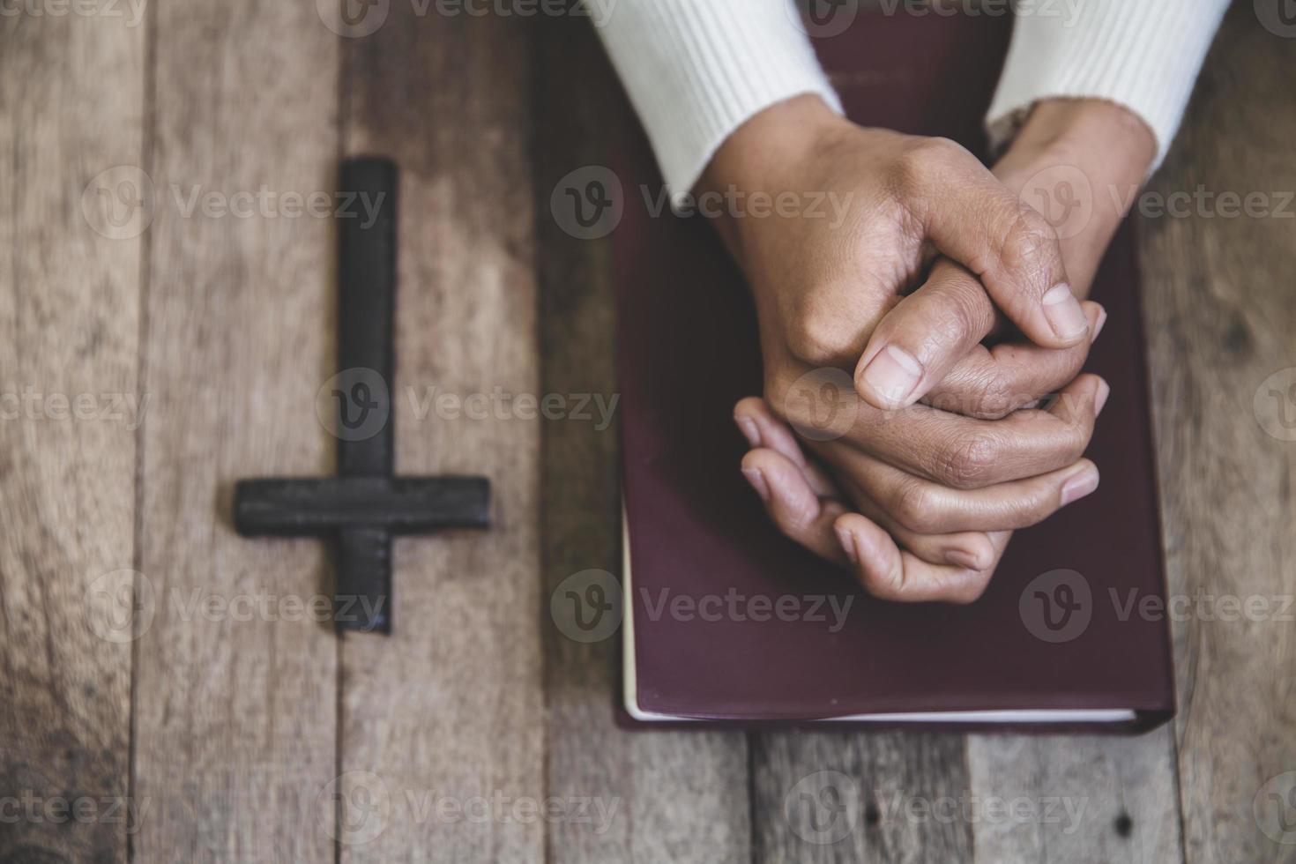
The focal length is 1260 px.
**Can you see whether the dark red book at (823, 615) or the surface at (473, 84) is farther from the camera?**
the surface at (473, 84)

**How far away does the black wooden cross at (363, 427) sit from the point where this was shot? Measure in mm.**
396 mm

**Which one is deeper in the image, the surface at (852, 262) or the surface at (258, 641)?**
the surface at (258, 641)

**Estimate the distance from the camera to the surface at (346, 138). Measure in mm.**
420 mm

